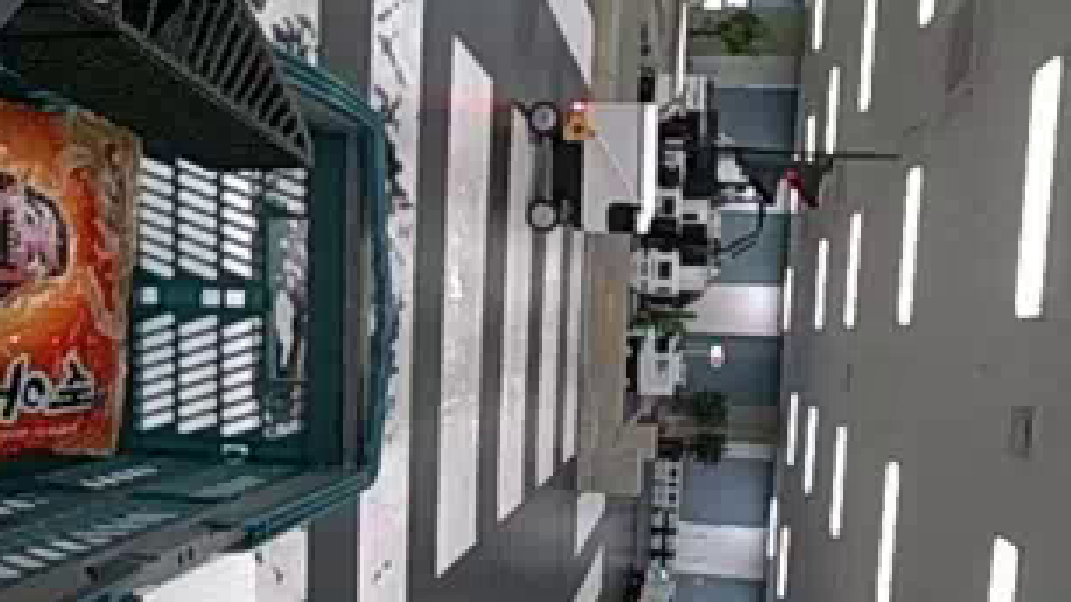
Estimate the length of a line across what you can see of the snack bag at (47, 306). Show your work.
True size ≈ 14.7 cm
Edges: (47, 113), (47, 449)
Size in the image = 449 − 113 = 336 px
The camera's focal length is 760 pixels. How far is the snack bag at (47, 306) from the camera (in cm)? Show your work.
Depth = focal length × true size ÷ size in the image = 760 × 14.7 ÷ 336 = 33.2 cm
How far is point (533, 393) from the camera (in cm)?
480.4
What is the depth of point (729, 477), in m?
14.408
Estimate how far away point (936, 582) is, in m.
5.036
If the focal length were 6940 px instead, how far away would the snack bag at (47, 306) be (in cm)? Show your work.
Depth = focal length × true size ÷ size in the image = 6940 × 14.7 ÷ 336 = 303.6 cm
